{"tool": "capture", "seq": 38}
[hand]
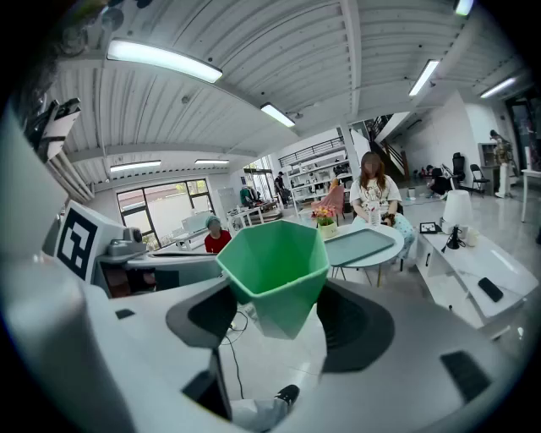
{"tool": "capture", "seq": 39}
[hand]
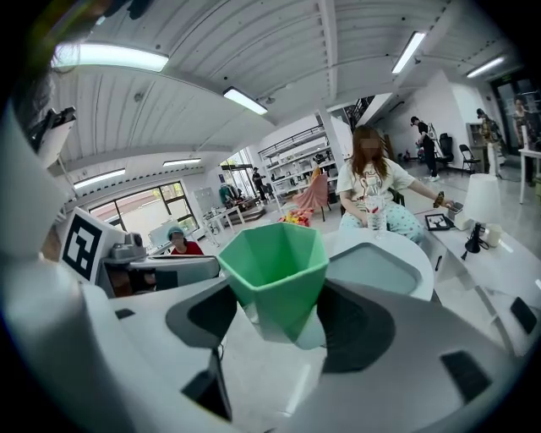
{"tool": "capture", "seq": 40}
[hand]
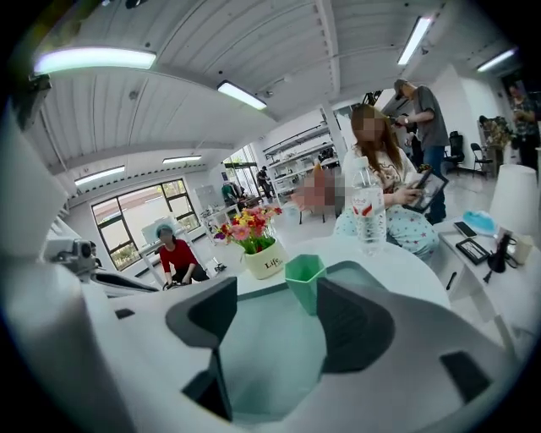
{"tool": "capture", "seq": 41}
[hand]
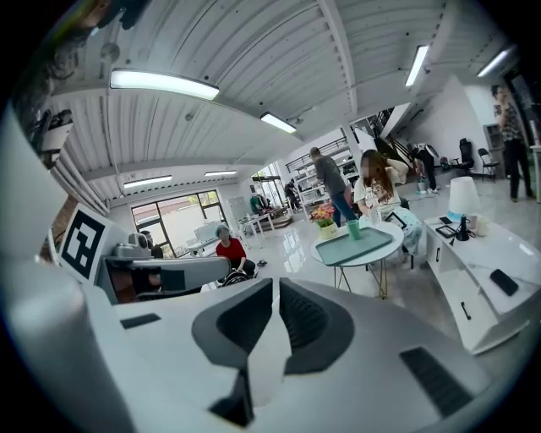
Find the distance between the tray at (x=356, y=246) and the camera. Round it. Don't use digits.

fifty-one centimetres

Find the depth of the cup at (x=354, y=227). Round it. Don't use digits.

fifty-five centimetres

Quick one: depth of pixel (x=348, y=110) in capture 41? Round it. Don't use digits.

two hundred sixty-nine centimetres

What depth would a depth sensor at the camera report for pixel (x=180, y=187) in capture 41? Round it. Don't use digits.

four hundred nine centimetres

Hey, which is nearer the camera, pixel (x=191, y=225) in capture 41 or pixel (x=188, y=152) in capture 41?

pixel (x=188, y=152) in capture 41

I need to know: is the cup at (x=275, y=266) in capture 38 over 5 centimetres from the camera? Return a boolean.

true

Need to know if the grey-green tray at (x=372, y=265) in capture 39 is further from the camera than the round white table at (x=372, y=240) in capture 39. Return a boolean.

false

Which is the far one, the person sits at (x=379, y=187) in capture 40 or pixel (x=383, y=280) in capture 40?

the person sits at (x=379, y=187) in capture 40

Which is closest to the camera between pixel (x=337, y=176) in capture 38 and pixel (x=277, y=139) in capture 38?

pixel (x=337, y=176) in capture 38

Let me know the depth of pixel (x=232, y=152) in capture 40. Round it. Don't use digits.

four hundred fifteen centimetres

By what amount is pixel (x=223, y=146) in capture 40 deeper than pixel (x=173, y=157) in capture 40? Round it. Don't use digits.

one hundred eight centimetres

